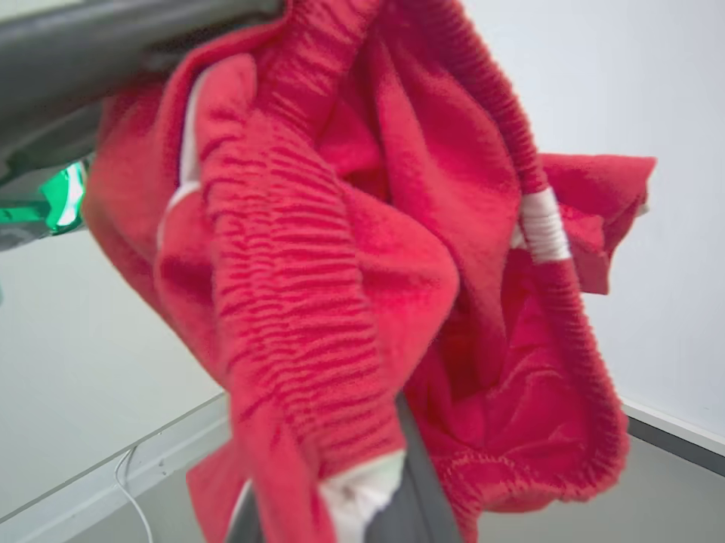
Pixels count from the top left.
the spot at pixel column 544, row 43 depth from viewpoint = 0.56 meters
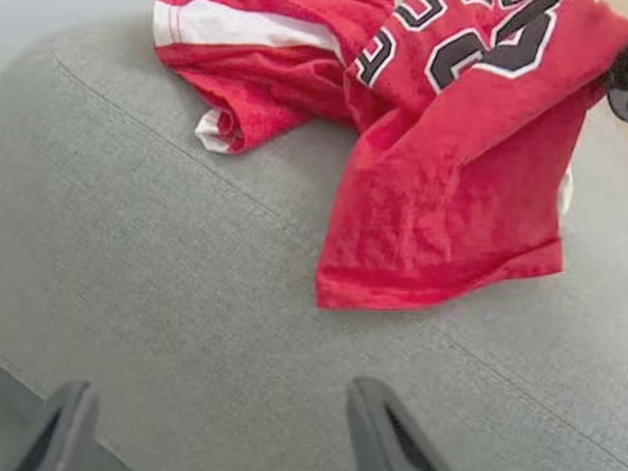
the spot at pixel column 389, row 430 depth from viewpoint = 0.09 meters
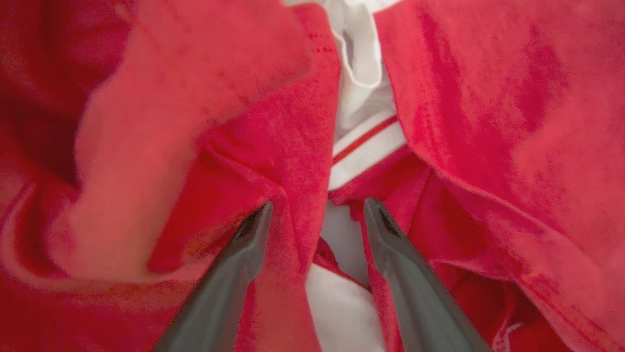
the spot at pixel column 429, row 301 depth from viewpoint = 0.06 meters
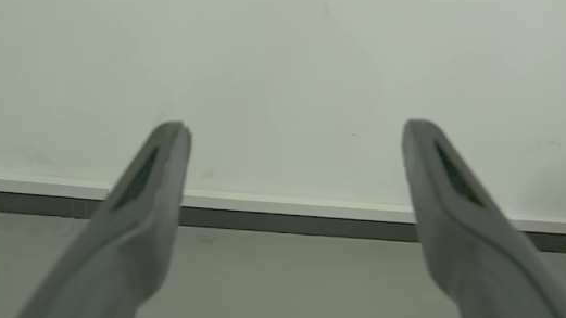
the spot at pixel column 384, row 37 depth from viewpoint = 0.69 meters
